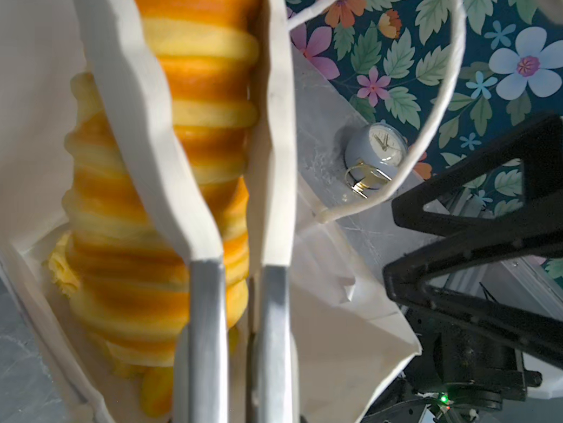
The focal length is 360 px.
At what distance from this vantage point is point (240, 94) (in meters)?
0.10

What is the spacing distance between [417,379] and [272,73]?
436 mm

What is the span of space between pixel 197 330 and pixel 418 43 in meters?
0.61

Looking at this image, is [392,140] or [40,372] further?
[392,140]

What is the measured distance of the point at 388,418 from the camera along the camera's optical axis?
0.43m

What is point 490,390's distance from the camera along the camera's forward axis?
354 mm

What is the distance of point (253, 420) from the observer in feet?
0.23

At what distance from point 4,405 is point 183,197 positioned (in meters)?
0.34

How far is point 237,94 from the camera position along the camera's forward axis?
103mm

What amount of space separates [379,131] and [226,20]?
479mm

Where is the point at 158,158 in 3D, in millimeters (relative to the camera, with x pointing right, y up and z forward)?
(-26, 10, 75)

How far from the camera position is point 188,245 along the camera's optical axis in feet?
0.25

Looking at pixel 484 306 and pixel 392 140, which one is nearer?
pixel 484 306

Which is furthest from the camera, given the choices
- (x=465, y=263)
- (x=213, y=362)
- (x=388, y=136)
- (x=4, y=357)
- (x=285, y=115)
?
(x=388, y=136)

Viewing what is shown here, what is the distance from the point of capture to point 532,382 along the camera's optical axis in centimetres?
33.3

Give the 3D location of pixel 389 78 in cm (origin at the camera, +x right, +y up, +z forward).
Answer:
(17.2, 20.2, 63.1)

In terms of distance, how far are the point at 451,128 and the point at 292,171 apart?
1.983ft

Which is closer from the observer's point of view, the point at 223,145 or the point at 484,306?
the point at 223,145

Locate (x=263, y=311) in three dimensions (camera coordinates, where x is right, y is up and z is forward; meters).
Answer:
(-0.004, -0.020, 0.078)

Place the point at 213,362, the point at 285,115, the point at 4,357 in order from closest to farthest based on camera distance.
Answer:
the point at 213,362 < the point at 285,115 < the point at 4,357

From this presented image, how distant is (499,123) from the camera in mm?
581

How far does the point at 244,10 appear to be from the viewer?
10.2 centimetres

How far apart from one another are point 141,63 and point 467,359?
1.262 feet
